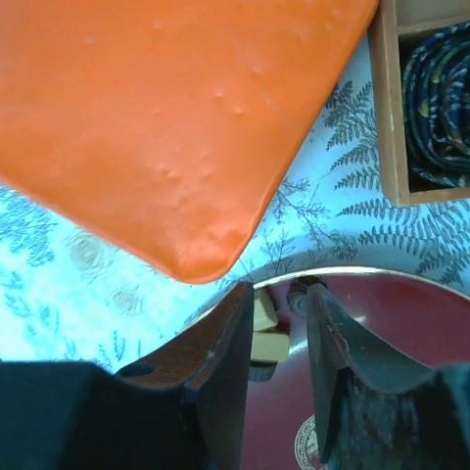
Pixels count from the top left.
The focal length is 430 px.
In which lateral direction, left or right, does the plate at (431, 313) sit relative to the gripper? right
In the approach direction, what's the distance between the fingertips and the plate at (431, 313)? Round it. Close to 6 cm.
